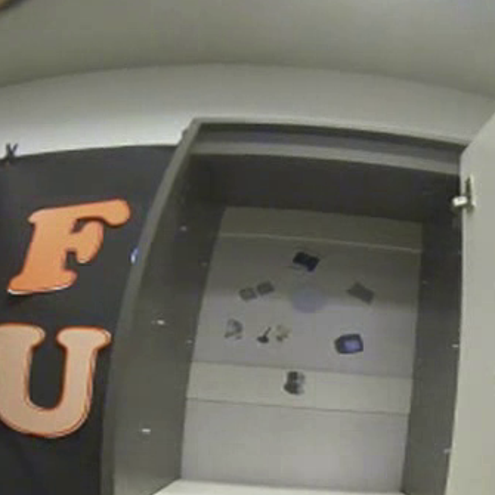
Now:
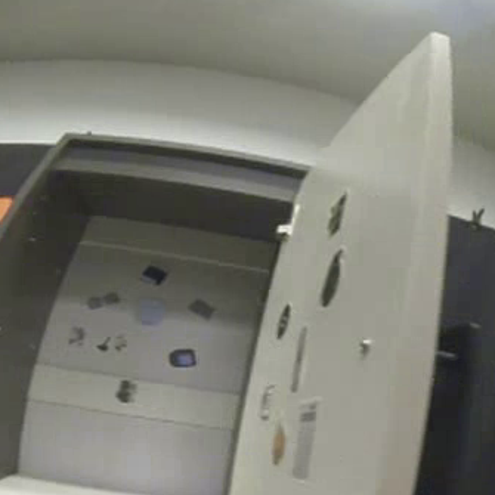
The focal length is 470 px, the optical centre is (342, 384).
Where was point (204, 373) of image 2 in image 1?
[374, 358]
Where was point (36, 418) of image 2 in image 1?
[199, 418]
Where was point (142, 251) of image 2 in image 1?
[288, 239]
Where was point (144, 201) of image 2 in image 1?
[291, 186]
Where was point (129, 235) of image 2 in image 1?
[269, 224]
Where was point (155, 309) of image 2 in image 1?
[313, 296]
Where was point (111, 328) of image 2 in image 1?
[269, 319]
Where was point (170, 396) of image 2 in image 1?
[342, 385]
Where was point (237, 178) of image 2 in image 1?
[392, 153]
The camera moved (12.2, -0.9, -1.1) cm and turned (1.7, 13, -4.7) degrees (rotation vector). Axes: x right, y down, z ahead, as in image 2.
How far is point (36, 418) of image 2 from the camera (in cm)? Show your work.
Same point in image 1: (199, 418)
Lens distortion: too large to triangulate
Estimated depth ≈ 70.1 cm
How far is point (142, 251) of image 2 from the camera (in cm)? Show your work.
Same point in image 1: (288, 239)
Lens distortion: too large to triangulate
Estimated depth ≈ 79.8 cm
